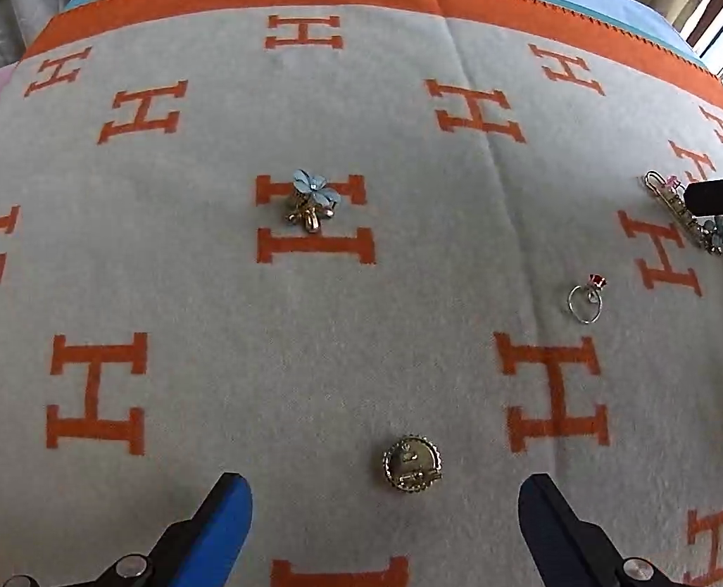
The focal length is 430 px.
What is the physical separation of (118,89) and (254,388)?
0.653 ft

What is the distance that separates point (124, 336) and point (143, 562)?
0.319 feet

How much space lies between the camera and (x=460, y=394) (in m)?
0.146

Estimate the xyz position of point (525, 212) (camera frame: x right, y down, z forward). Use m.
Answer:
(0.073, -0.039, 0.183)

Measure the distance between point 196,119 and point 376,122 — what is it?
8.8cm

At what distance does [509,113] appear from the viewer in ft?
0.700

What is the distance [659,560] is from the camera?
0.398 feet

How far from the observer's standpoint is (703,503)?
13.2 cm

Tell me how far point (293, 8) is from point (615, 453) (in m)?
0.314

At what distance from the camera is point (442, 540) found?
12.4 centimetres

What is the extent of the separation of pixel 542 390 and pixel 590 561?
0.087 metres

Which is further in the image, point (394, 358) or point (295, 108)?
point (295, 108)

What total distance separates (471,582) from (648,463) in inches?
3.53

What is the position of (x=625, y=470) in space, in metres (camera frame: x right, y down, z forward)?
(0.105, 0.066, 0.137)

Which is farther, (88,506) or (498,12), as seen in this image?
(498,12)

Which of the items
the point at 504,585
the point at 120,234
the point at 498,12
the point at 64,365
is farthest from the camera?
the point at 498,12

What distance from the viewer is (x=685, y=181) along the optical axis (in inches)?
8.50

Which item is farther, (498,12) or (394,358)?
(498,12)

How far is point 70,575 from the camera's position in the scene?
0.105 m

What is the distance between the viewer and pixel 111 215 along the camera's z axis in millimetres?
167

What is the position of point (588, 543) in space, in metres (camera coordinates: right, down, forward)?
(0.049, 0.051, 0.072)

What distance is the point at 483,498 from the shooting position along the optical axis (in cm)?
13.1

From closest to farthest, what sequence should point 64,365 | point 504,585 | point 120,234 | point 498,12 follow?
1. point 504,585
2. point 64,365
3. point 120,234
4. point 498,12
